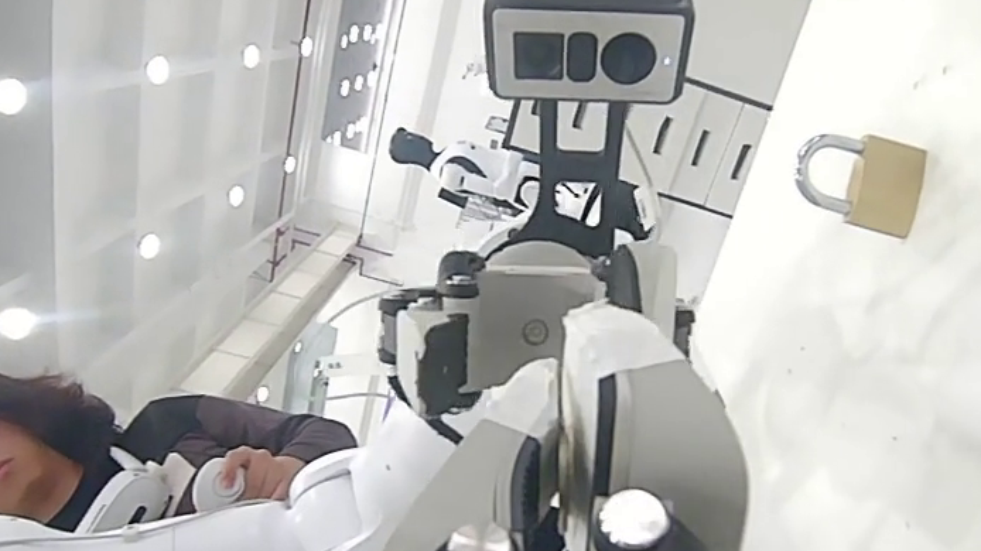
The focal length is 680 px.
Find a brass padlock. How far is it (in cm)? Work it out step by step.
Position in the image: (888, 171)
Opposite edges: (846, 219), (871, 134)
Apparent size = √((871 − 846)² + (219 − 134)²) = 89 px
Real size ≈ 4.3 cm
Depth = focal length × real size / apparent size = 680 × 4.3 / 89 = 32.9 cm
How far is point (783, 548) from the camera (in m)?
0.381
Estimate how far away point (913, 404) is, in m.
0.295
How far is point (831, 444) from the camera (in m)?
0.355
